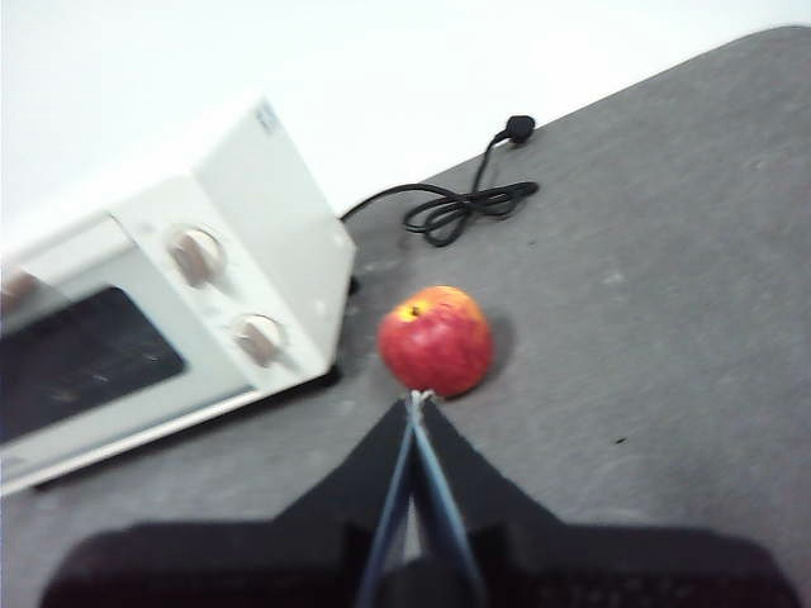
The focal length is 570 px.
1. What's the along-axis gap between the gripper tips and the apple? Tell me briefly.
Something like 21.5 centimeters.
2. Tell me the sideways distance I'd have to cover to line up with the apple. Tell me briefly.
Roughly 1.2 centimeters right for the apple.
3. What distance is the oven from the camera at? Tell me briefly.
Depth: 39.8 centimeters.
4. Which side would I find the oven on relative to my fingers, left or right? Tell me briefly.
left
